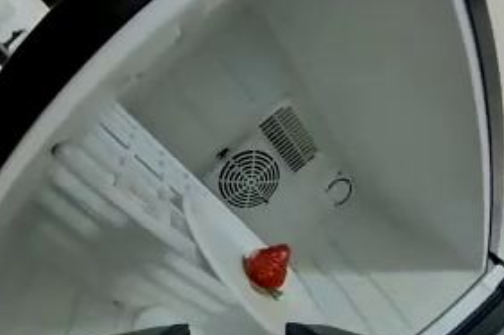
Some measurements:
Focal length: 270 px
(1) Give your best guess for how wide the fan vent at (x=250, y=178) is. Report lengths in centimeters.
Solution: 7.8 centimeters.
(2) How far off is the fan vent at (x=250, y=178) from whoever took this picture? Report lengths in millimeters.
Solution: 338 millimeters.
